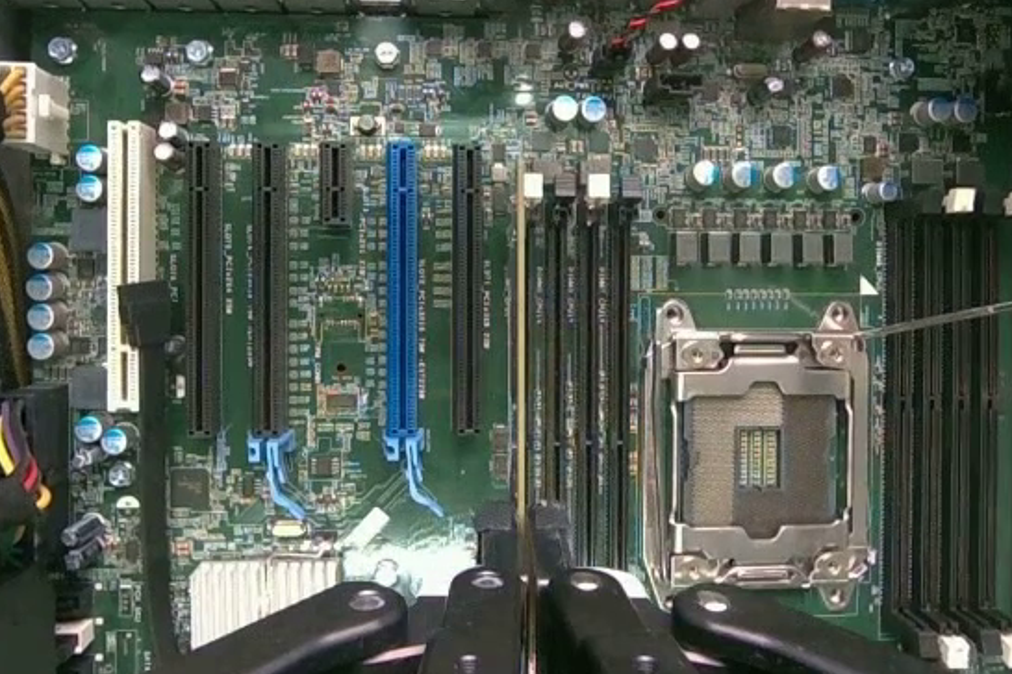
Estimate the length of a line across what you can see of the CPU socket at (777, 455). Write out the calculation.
True size ≈ 7.6 cm
Edges: (642, 455), (868, 455)
Apparent size = 868 - 642 = 226 px
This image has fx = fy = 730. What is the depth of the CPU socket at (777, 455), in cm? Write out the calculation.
Distance = focal length * true size / apparent size = 730 * 7.6 / 226 = 24.5 cm
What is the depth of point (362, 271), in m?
0.231
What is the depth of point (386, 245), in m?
0.230
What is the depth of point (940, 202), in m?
0.222
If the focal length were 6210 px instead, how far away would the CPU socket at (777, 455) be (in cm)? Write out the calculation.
Distance = focal length * true size / apparent size = 6210 * 7.6 / 226 = 208.8 cm
